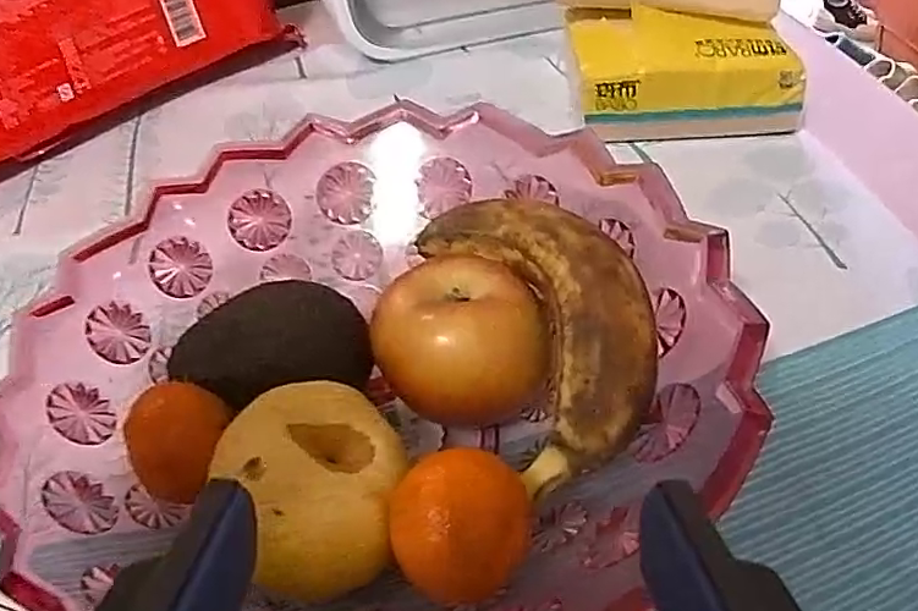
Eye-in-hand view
- Plotting raw top-origin pixel (x, y) centers on a standard y-up chart, which point sits nearer the chart's top, the brown banana or the yellow pear?
[a] the brown banana [b] the yellow pear
- b
- Moving your eyes upward from the bottom of the picture, which do you hit first: the yellow pear or the brown banana?
[a] the brown banana [b] the yellow pear
- b
- To shift a zoomed-in viewing window from the apple over to the avocado, would the window move right or left?
[a] right [b] left
- b
- The arm must reach the avocado, starting from the apple; which direction across the image is that, left or right?
[a] left [b] right
- a
